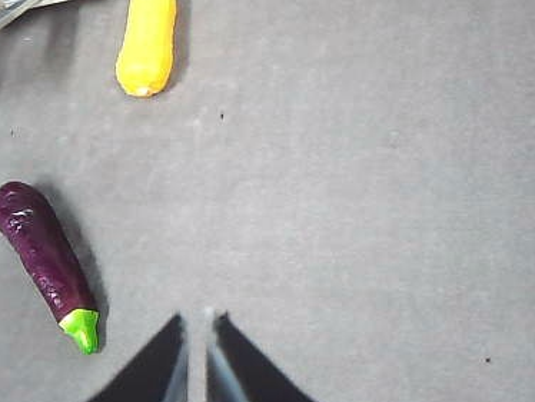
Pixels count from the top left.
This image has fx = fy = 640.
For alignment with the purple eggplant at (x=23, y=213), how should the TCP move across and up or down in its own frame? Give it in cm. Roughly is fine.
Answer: Shift 14 cm left and 12 cm down.
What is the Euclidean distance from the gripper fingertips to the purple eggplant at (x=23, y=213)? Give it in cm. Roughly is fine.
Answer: The fingertips are 41 cm from the purple eggplant.
